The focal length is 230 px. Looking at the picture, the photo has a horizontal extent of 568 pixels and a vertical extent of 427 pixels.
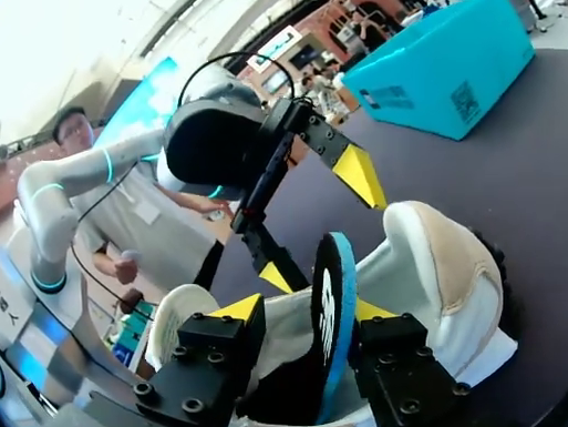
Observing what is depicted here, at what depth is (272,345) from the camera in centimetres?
12.1

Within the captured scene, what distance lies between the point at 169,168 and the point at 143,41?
6.32 m

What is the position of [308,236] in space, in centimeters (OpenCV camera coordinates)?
(4.2, 4.0, 40.3)

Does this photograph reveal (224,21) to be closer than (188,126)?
No

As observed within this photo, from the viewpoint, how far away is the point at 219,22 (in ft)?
14.43

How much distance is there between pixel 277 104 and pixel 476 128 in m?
0.27

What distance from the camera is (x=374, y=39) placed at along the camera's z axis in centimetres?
371.8

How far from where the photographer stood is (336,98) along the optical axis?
367.5cm

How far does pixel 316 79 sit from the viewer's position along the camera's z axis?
441.0 cm

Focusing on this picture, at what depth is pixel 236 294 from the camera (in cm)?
47.2

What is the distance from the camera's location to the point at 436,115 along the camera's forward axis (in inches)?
9.76

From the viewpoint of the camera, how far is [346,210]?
362 mm

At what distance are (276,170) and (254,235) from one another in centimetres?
6.1

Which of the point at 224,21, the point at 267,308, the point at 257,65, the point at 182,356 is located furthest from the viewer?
the point at 257,65

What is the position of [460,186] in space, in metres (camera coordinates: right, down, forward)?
(0.187, -0.028, 0.197)

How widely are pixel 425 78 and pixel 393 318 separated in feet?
0.88

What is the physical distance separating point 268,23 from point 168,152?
744.8cm

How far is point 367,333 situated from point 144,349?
6.371 ft

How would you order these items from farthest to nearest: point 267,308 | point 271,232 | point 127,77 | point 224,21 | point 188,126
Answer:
point 224,21 → point 127,77 → point 271,232 → point 188,126 → point 267,308

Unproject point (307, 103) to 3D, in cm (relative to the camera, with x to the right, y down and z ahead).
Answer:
(1.7, -8.5, 16.6)

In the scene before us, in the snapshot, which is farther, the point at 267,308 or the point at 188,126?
the point at 188,126

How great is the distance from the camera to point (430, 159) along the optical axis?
26.9 centimetres

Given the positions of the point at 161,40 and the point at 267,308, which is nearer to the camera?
the point at 267,308
